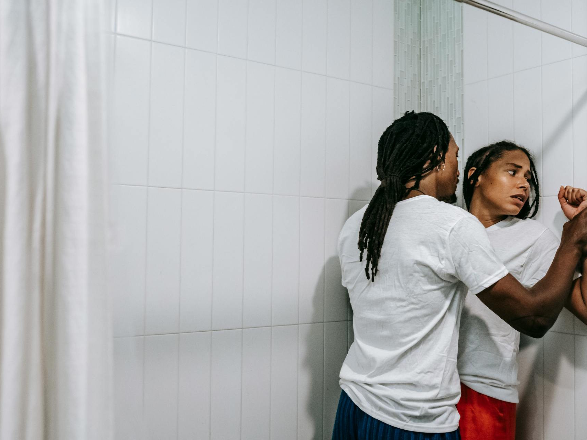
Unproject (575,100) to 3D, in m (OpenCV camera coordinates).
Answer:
(0.63, -0.26, 1.01)

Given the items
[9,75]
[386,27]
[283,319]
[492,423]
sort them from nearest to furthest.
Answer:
[9,75]
[492,423]
[283,319]
[386,27]

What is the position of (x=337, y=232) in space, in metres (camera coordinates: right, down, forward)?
(0.14, 0.04, 1.49)

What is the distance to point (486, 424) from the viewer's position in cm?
110

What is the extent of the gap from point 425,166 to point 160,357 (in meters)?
0.84

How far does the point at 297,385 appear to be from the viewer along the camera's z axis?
1.39 metres

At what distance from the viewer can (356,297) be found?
122cm

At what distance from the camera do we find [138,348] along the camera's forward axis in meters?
1.15

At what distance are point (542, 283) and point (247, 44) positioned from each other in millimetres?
1000

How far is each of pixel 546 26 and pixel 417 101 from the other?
0.69m

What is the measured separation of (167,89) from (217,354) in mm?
728

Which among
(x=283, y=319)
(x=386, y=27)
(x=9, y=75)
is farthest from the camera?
(x=386, y=27)

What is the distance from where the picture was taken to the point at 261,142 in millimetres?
1346

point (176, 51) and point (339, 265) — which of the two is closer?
point (176, 51)

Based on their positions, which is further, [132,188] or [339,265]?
[339,265]

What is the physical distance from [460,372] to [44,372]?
1012 mm

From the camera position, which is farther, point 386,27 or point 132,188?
point 386,27

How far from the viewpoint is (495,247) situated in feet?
3.87

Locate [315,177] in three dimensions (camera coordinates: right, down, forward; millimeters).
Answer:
(70, -135, 1447)

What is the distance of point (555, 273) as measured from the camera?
3.17 feet

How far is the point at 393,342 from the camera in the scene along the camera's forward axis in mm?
1093

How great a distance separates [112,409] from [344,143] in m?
1.17

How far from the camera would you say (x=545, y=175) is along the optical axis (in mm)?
1130
